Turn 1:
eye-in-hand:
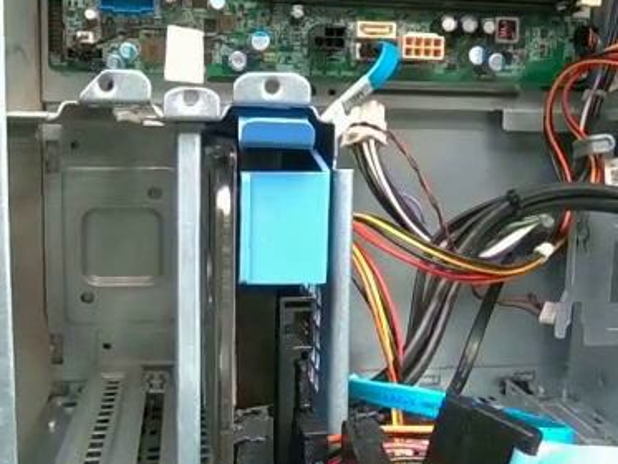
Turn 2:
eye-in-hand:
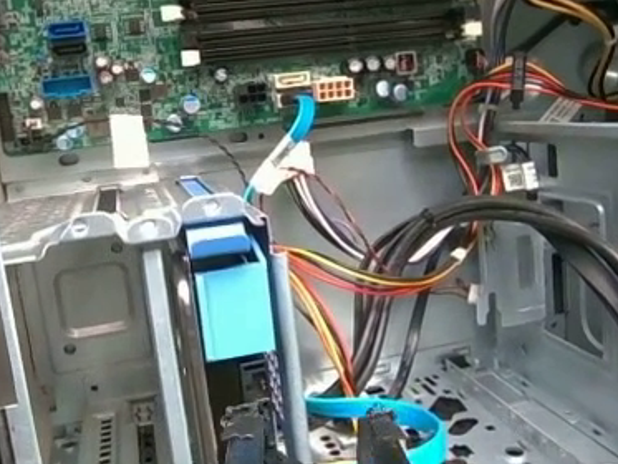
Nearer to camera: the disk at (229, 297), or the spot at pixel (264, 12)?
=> The disk at (229, 297) is closer.
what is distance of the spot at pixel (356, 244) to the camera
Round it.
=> It's 0.33 m away.
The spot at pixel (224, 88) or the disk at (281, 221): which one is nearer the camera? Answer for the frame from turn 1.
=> The disk at (281, 221) sits closer.
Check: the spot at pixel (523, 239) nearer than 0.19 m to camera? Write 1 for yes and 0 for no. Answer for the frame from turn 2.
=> 0
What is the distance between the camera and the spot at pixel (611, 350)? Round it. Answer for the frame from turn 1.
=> Looks like 0.30 m.
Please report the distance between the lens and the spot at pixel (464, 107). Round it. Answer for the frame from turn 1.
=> 0.31 m, roughly.
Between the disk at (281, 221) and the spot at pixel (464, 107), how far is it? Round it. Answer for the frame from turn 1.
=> Roughly 0.19 m.
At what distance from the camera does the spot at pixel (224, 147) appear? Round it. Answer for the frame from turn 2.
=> Looks like 0.33 m.
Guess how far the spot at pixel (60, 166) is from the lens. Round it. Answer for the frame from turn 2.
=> Maybe 0.31 m.
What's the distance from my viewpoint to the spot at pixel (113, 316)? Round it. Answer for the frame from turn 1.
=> Somewhere near 0.30 m.
